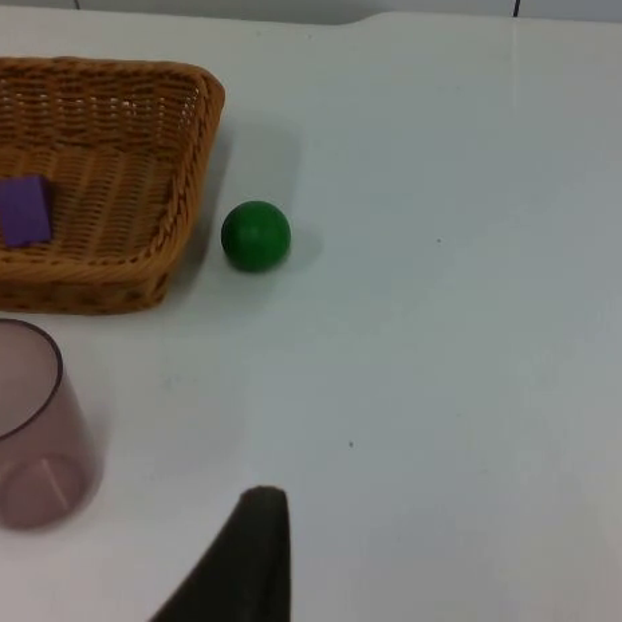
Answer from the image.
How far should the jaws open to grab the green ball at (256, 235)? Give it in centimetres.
About 4.4 cm.
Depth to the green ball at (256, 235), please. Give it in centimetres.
The depth is 50.8 cm.
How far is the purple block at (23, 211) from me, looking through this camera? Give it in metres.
Depth: 0.515 m.
